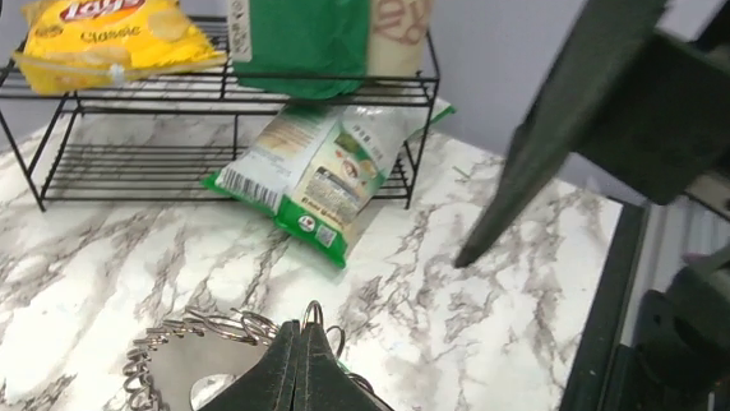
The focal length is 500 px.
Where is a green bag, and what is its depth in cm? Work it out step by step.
Pixel: (297, 12)
Edges: (229, 29), (369, 29)
Apparent span = 369 - 229 = 140 px
True span: about 13.2 cm
Distance = focal length * true span / apparent span = 500 * 13.2 / 140 = 47.1 cm
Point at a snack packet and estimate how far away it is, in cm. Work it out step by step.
Pixel: (89, 40)
Edges: (25, 50), (191, 23)
Apparent span = sqrt((191 - 25)^2 + (50 - 23)^2) = 168 px
True span: about 15.3 cm
Distance = focal length * true span / apparent span = 500 * 15.3 / 168 = 45.5 cm
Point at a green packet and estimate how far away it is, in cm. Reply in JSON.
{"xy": [319, 158], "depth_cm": 51.5}
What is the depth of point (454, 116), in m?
0.75
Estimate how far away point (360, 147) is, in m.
0.53
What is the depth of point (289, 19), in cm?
43.4
